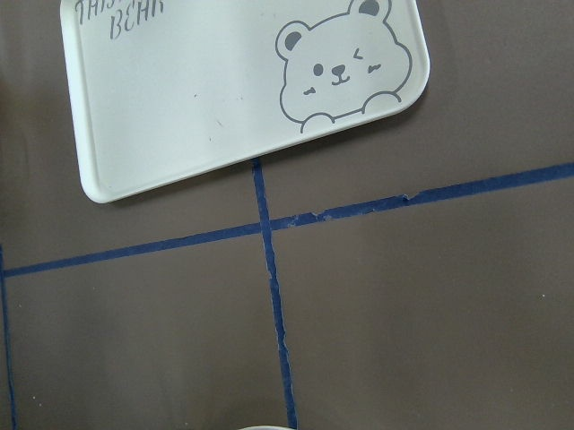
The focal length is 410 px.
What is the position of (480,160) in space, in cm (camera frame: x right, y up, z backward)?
(14.2, 3.9, -30.6)

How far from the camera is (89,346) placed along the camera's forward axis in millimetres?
474

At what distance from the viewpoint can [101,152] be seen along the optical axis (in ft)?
1.535

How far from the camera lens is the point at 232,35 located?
0.398 meters

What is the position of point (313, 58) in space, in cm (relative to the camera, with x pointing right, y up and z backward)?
(2.2, 13.5, -36.2)

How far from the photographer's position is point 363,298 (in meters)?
0.341

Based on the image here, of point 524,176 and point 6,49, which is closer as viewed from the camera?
point 524,176

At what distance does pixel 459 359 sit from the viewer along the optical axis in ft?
1.016

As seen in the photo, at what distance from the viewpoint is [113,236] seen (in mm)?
460

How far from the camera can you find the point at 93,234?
473 millimetres

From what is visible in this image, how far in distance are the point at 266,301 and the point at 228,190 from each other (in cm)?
11.1

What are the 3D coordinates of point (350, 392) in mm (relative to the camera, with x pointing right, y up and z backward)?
(52, -149, -345)

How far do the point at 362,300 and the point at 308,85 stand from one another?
0.190 meters

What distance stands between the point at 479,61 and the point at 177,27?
0.293 metres

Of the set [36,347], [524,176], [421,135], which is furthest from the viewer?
[36,347]

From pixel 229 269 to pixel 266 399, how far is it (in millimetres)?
123

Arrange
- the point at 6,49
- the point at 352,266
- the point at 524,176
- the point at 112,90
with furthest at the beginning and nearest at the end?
the point at 6,49
the point at 112,90
the point at 352,266
the point at 524,176

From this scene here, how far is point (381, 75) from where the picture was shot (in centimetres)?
33.7

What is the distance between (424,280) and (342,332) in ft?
0.269

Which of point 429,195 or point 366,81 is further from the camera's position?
point 366,81

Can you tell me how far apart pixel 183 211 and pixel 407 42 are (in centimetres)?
25.8

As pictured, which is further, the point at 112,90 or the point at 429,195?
the point at 112,90

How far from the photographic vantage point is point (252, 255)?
0.386 metres
